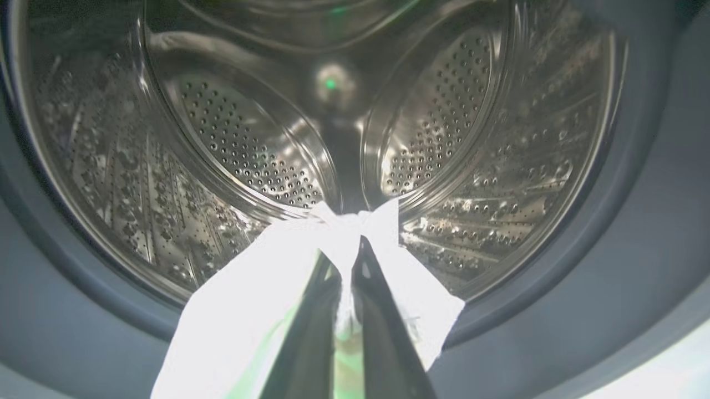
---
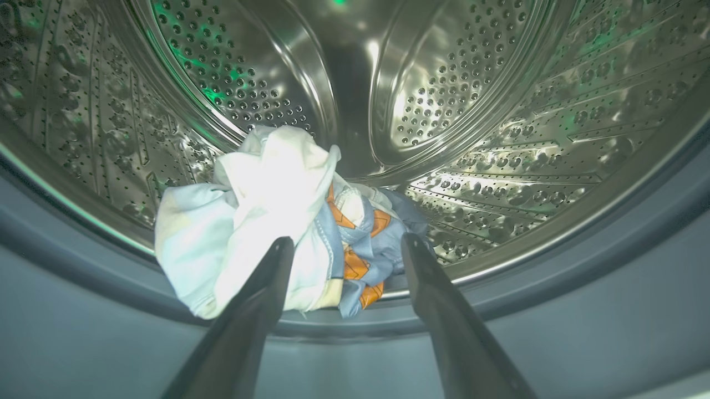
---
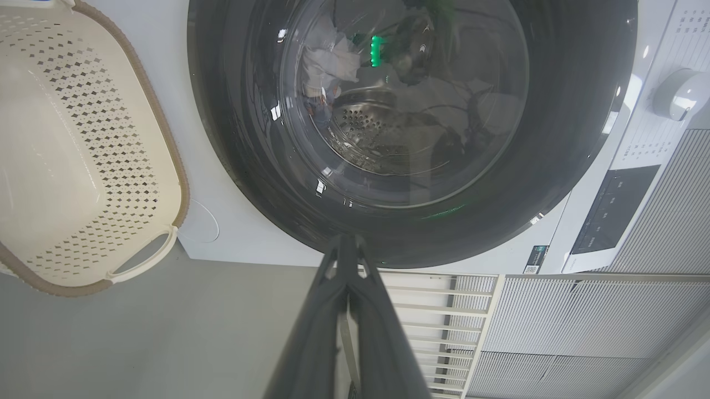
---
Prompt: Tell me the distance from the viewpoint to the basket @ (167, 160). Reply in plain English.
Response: I'd say 0.387 metres.

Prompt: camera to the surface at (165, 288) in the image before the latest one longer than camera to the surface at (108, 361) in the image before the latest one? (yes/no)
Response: Yes.

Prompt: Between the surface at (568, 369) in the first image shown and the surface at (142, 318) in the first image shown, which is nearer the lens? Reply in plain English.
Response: The surface at (568, 369) in the first image shown is nearer.

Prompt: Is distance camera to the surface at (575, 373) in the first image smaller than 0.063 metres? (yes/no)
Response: No.

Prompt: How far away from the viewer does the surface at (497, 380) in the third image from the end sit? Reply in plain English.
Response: It's about 0.155 metres away.

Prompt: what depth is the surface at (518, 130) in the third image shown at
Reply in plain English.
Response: Around 0.308 metres.

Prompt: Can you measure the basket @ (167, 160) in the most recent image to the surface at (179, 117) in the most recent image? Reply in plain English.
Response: About 0.067 metres, straight-line.

